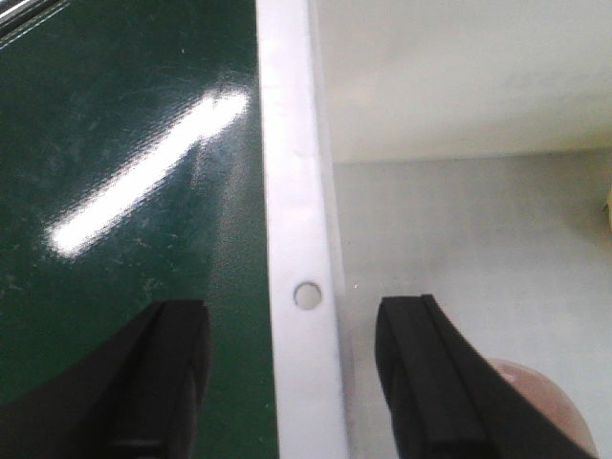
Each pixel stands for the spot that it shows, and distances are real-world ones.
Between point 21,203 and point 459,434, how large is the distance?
354 millimetres

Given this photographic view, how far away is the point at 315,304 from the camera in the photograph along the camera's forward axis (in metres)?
0.105

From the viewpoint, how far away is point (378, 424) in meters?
0.286

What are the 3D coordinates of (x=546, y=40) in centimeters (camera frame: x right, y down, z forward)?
(11.8, -8.0, 22.3)

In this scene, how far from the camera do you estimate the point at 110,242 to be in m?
0.337

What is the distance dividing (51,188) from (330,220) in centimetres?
30.1

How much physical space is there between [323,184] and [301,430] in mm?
55

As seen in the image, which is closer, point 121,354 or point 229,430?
point 121,354

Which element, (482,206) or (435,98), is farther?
(482,206)

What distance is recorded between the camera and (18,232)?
336 millimetres

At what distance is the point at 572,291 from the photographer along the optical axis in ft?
1.064

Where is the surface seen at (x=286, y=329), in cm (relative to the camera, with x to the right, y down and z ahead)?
(-0.2, 2.6, 10.5)

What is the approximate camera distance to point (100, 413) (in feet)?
0.233

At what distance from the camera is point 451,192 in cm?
34.5

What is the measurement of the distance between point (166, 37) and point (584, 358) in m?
0.387

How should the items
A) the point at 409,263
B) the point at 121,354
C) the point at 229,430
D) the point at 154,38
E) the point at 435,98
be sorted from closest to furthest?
1. the point at 121,354
2. the point at 435,98
3. the point at 229,430
4. the point at 409,263
5. the point at 154,38

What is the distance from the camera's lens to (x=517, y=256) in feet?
1.085

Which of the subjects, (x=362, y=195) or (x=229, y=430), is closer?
(x=229, y=430)

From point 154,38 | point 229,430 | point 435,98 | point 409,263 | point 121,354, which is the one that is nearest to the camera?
point 121,354

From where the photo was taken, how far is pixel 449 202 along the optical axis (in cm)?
34.3

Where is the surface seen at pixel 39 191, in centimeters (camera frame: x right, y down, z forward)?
(-18.5, -1.3, 34.7)

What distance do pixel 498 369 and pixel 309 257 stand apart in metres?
0.211

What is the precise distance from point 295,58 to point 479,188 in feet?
0.854
